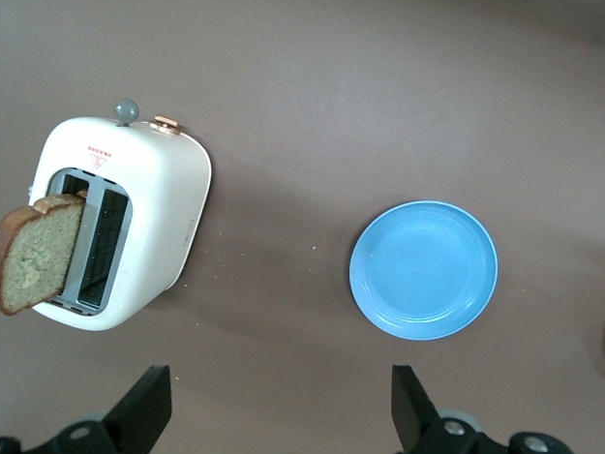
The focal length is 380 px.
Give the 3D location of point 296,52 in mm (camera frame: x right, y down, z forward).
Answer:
(-8, -227, 489)

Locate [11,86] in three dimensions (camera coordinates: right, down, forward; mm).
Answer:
(-402, -193, 519)

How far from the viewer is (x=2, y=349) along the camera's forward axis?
604mm

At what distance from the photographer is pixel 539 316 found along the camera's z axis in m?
0.54

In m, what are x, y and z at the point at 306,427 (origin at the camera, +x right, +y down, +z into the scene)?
(0.006, 0.322, 0.596)

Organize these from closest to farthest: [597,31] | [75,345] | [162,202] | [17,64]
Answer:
[162,202], [597,31], [17,64], [75,345]

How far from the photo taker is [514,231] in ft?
1.69

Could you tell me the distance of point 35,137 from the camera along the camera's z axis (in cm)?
53.1

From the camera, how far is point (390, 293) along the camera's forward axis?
0.54m

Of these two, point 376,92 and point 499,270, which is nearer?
point 376,92

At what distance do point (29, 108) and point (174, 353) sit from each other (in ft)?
1.35

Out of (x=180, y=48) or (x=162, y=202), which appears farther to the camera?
(x=180, y=48)

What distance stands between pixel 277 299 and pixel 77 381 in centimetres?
36.3

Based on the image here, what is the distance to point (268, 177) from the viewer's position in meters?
0.52

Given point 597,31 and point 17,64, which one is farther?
point 17,64

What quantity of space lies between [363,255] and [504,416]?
13.65 inches

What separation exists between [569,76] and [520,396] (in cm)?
45.9

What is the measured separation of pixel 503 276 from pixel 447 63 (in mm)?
302

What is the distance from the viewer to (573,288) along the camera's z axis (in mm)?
525

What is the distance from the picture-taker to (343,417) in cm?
58.9

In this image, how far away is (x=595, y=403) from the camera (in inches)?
21.93

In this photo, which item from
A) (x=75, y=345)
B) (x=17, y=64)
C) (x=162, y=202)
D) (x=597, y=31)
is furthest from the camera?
(x=75, y=345)

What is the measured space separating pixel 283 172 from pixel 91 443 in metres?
0.44
